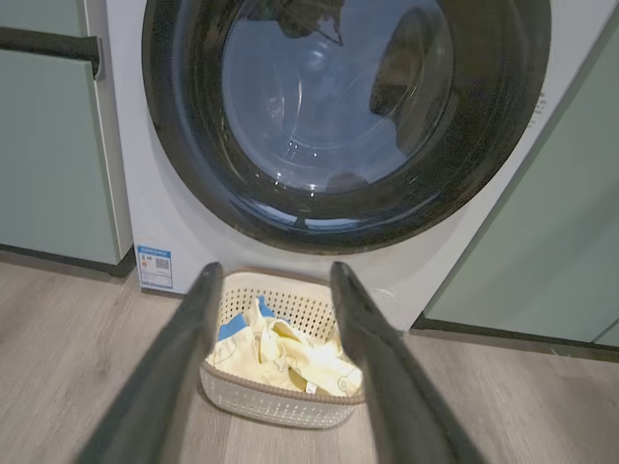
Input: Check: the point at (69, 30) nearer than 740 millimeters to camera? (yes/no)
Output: yes
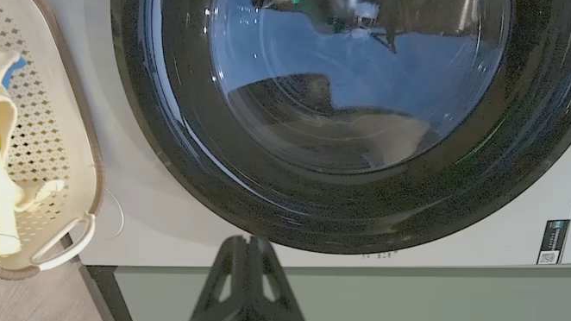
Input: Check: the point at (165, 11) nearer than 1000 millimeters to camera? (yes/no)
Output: yes
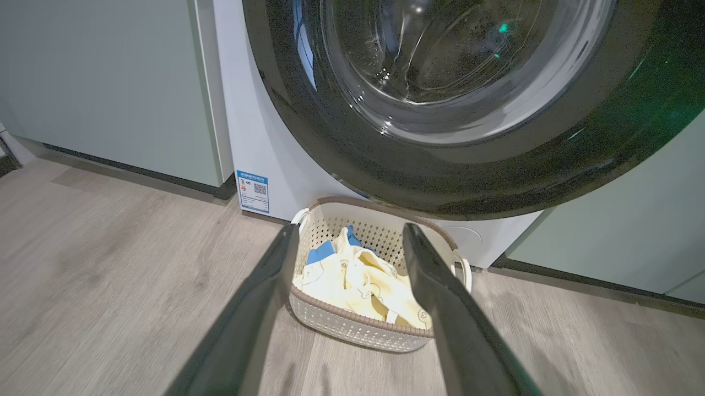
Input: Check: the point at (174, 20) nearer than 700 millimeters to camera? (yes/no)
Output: yes
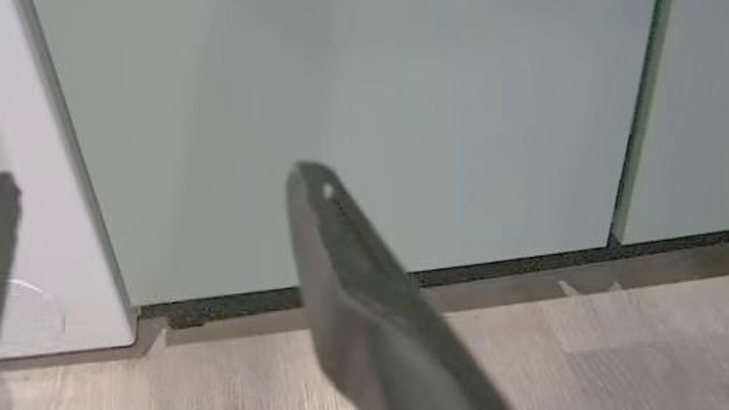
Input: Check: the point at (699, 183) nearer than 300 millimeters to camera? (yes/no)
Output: no
